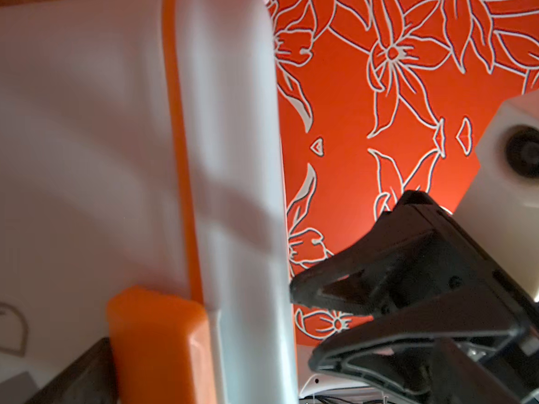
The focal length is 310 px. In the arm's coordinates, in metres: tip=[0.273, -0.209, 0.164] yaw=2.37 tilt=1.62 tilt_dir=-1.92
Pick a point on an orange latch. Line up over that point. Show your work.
Orange latch: at (162, 379)
Going straight down, the gripper lands at: (14, 383)
Offset right in the picture ≈ -0.007 m (measured parallel to the ground, though from here the point appears right of the landing spot)
Offset up in the picture ≈ -0.018 m
Picture right, in the arm's axes = (cos(yaw), sin(yaw)) = (cos(2.37), sin(2.37)) = (-0.717, 0.697)
Picture up, in the arm's axes = (-sin(yaw), cos(yaw)) = (-0.697, -0.717)
Move = offset right × picture right + offset up × picture up = -0.007 × (-0.717, 0.697) + (-0.018) × (-0.697, -0.717) = (0.018, 0.008) m
Goal = tip + move = (0.273, -0.209) + (0.018, 0.008) = (0.291, -0.201) m
Length of the move = √(0.018² + 0.008²) = 0.01970 m
Lined up to begin with (within 0.02 m)? 0.01970 < 0.02, so yes
